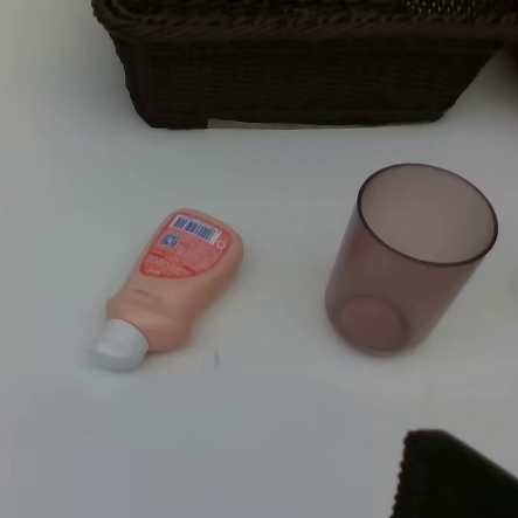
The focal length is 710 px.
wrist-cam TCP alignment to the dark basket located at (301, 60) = 10 cm to the right, then 3 cm up
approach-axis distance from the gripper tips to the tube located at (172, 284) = 28 cm
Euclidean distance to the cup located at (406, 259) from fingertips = 26 cm
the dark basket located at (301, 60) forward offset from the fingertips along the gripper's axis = 39 cm
